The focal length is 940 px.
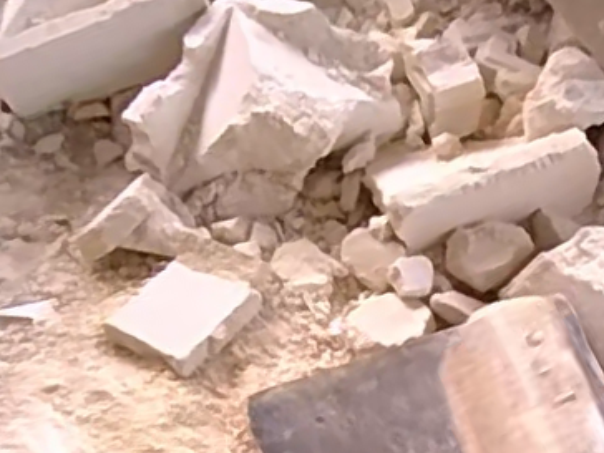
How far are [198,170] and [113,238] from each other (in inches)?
4.07

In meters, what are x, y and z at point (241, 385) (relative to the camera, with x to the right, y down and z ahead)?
(-0.043, 0.113, 0.664)

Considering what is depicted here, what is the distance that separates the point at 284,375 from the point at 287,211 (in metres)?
0.170

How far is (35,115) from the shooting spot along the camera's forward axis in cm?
85.8

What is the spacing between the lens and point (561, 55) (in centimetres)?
78.3

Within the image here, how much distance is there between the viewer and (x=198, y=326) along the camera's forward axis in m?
0.664

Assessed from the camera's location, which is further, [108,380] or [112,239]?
[112,239]

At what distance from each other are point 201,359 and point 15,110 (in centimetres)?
33.1

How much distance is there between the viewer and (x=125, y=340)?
2.221 ft

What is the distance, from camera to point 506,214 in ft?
2.452

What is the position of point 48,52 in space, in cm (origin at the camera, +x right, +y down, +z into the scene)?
(-21.2, -14.6, 80.8)

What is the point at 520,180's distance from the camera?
2.379ft

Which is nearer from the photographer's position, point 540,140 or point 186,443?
point 186,443

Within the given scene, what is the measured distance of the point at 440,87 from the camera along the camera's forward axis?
782mm

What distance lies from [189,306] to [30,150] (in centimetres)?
26.3

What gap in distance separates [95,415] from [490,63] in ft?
1.460

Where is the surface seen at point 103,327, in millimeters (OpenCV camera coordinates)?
(-142, 73, 678)

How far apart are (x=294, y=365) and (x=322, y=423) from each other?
0.235 feet

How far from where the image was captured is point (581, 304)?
0.664 meters

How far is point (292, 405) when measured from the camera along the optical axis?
63.4 cm

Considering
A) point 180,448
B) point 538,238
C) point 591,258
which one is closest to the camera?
point 180,448

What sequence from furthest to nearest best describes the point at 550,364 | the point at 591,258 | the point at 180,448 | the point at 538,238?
1. the point at 538,238
2. the point at 591,258
3. the point at 180,448
4. the point at 550,364

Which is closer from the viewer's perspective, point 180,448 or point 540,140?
point 180,448
